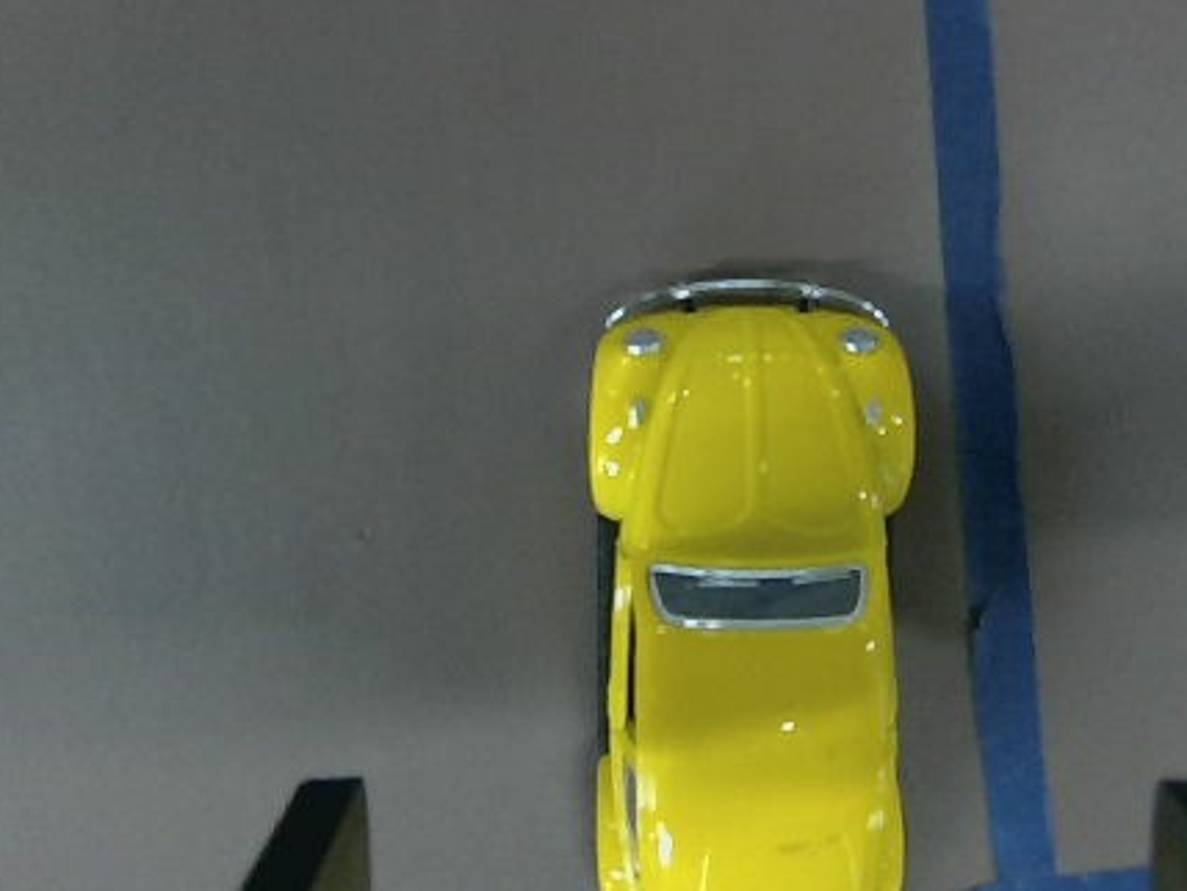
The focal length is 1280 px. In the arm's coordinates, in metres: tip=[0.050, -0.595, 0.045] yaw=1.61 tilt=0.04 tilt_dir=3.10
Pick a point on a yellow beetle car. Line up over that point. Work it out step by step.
Yellow beetle car: pixel (751, 408)
Going straight down, the gripper lands at: (743, 760)
Gap right in the image ≈ 0.003 m
Gap up in the image ≈ 0.048 m
Image right, in the arm's axes = (cos(yaw), sin(yaw)) = (cos(1.61), sin(1.61)) = (-0.039, 0.999)
Image up, in the arm's axes = (-sin(yaw), cos(yaw)) = (-0.999, -0.039)
Move = gap right × image right + gap up × image up = 0.003 × (-0.039, 0.999) + 0.048 × (-0.999, -0.039) = (-0.048, 0.001) m
Target = tip + move = (0.050, -0.595) + (-0.048, 0.001) = (0.002, -0.594) m
Distance to move = √((-0.048)² + 0.001²) = 0.048 m
Lined up already (within 0.02 m)? 0.048 ≥ 0.02, so no
